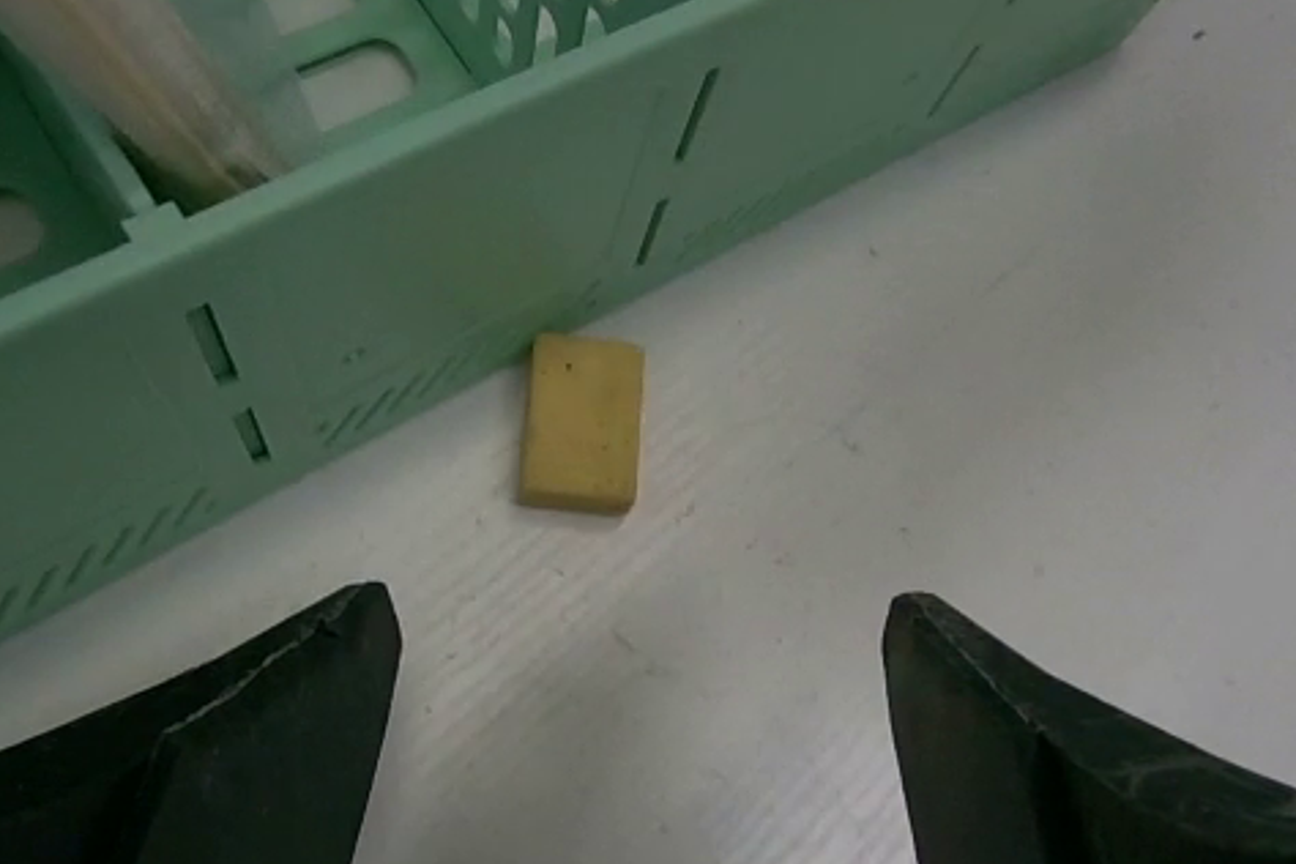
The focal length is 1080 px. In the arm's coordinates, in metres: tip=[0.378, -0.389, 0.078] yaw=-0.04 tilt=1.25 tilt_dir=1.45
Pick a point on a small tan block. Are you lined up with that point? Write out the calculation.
Small tan block: at (583, 419)
Going straight down, the gripper lands at: (576, 687)
Gap right in the image ≈ -0.002 m
Gap up in the image ≈ 0.048 m
Image right, in the arm's axes = (cos(yaw), sin(yaw)) = (cos(-0.04), sin(-0.04)) = (0.999, -0.040)
Image up, in the arm's axes = (-sin(yaw), cos(yaw)) = (0.040, 0.999)
Move = gap right × image right + gap up × image up = -0.002 × (0.999, -0.040) + 0.048 × (0.040, 0.999) = (0.000, 0.048) m
New position = tip + move = (0.378, -0.389) + (0.000, 0.048) = (0.378, -0.341) m
Distance to move = √(0.000² + 0.048²) = 0.048 m
Lined up (within 0.02 m)? 0.048 ≥ 0.02, so no
